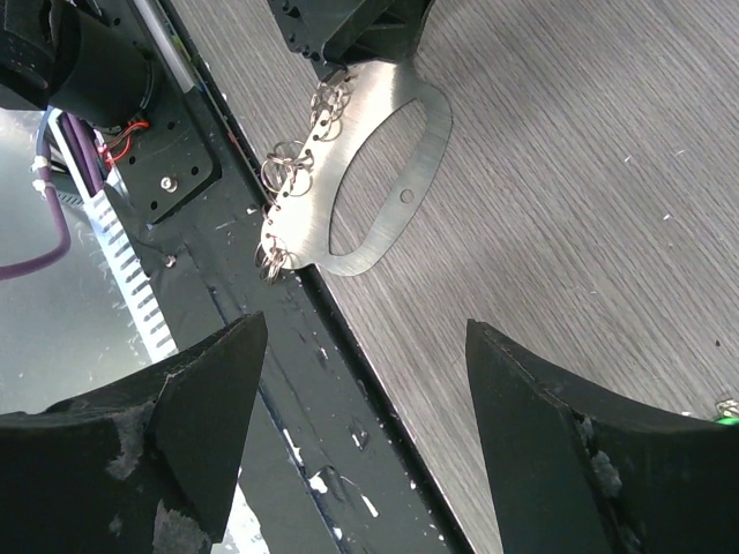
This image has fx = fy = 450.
The distance from the camera to the strap at (x=433, y=139) is 25.7 centimeters.
Point (x=137, y=316) lies at roughly 31.9 centimeters from the camera.
Point (x=134, y=302) has a depth from the camera of 32.0 centimeters.
Between point (x=134, y=302) and the strap at (x=433, y=139), the distance is 23.5 centimeters.
Between point (x=449, y=113) and point (x=662, y=399), the nearer to the camera turns out to be point (x=662, y=399).
In camera coordinates, point (x=465, y=414) has a depth of 24.4 centimeters.
Seen from the camera, of point (x=199, y=199) and point (x=461, y=503) the further one is point (x=199, y=199).
